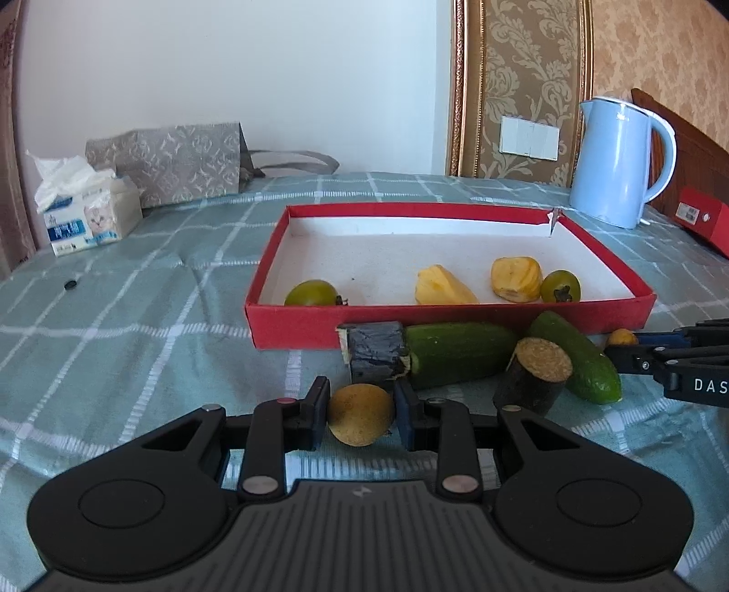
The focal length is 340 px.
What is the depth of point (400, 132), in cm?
74.4
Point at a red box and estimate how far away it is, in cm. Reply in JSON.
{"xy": [370, 249], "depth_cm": 32.2}
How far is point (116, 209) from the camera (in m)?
0.35
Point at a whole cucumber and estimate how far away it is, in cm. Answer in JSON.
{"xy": [593, 381], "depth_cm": 15.5}
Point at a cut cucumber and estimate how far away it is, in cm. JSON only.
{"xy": [446, 352], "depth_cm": 16.5}
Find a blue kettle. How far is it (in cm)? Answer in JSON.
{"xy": [613, 163], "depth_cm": 43.7}
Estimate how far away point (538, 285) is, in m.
0.24
